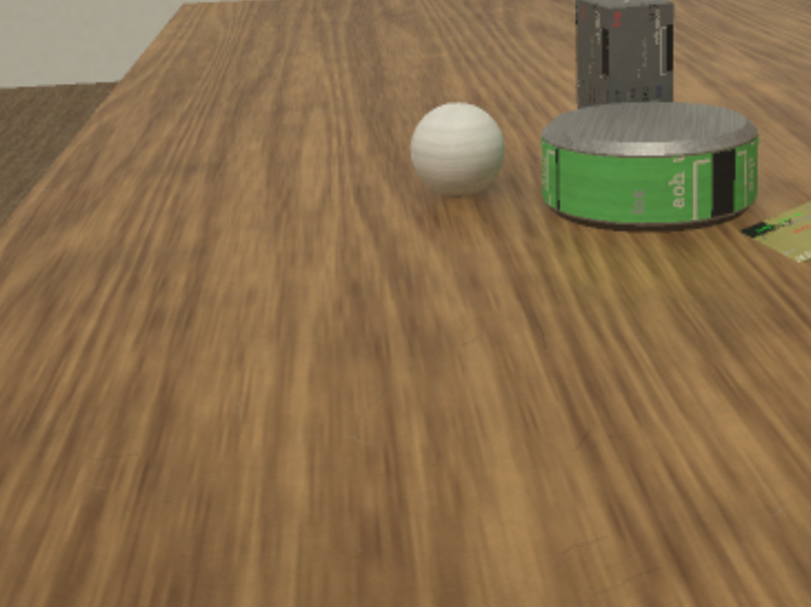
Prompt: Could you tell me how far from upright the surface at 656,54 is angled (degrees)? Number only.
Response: 0

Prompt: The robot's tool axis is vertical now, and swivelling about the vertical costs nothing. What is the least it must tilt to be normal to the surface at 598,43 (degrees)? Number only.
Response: 90

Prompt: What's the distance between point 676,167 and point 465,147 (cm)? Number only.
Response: 9.2

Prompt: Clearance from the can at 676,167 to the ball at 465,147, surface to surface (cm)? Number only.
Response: 1.9

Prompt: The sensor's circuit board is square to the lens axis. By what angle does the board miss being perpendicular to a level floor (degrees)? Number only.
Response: 19

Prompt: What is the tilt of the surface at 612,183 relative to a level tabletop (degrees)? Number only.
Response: 90

